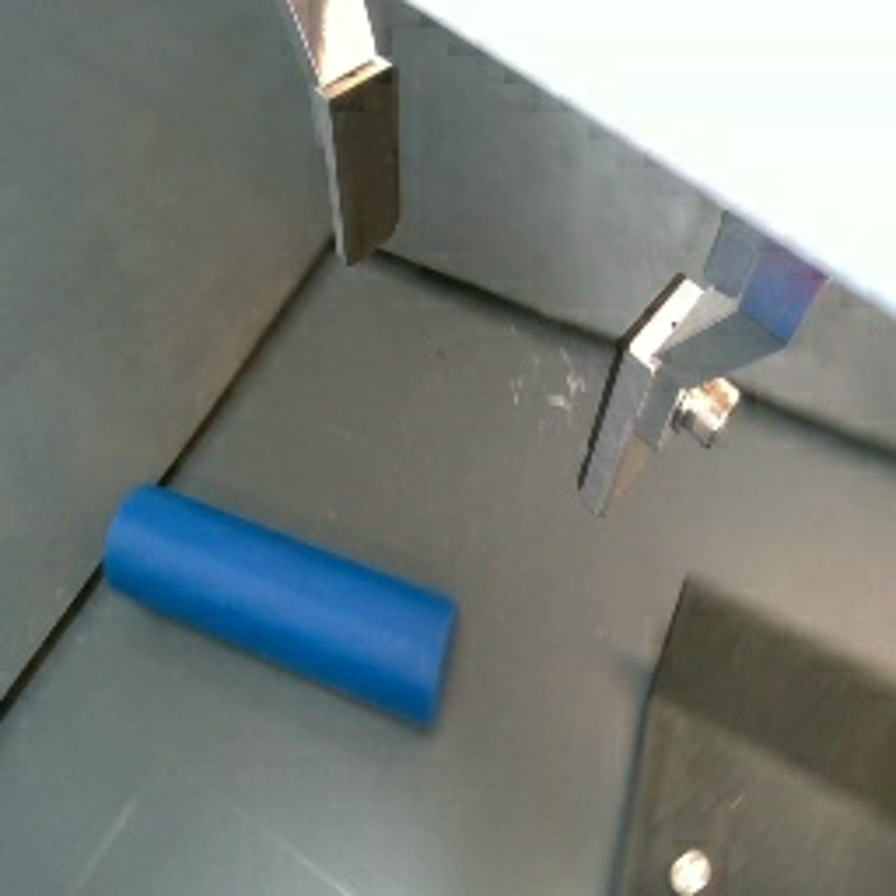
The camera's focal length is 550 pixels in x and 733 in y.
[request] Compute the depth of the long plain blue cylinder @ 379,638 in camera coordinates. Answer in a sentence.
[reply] Along the camera's viewing axis, the long plain blue cylinder @ 379,638 is 21 centimeters out.
